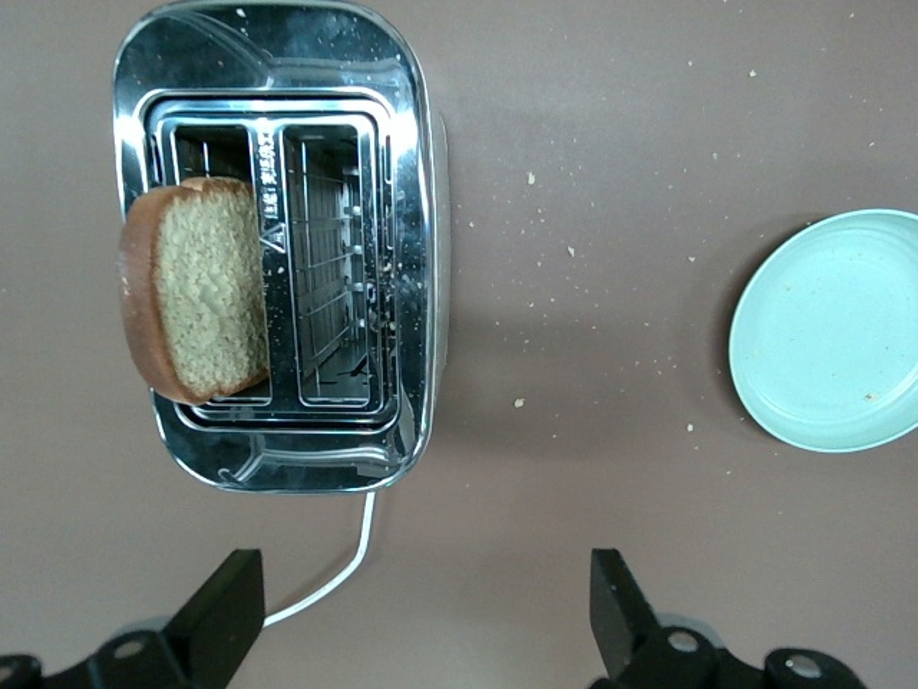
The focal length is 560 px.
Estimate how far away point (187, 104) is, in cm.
25.3
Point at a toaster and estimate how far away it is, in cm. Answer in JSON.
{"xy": [297, 99], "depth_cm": 25.2}
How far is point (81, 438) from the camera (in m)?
0.493
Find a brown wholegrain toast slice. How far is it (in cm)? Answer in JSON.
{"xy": [190, 250], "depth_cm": 24.6}
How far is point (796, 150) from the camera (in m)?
0.425
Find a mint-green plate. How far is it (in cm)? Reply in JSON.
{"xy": [824, 333], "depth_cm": 45.7}
